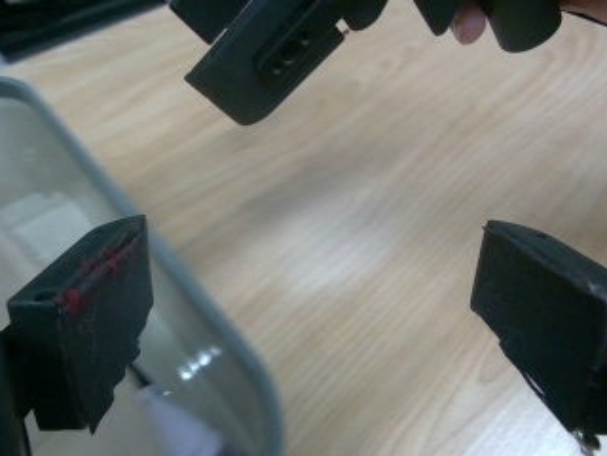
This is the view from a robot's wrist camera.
point (x=84, y=97) vs point (x=539, y=282) closest = point (x=539, y=282)
point (x=484, y=384) vs point (x=444, y=145) closest = point (x=484, y=384)
point (x=545, y=253) vs point (x=150, y=323) closest = point (x=545, y=253)
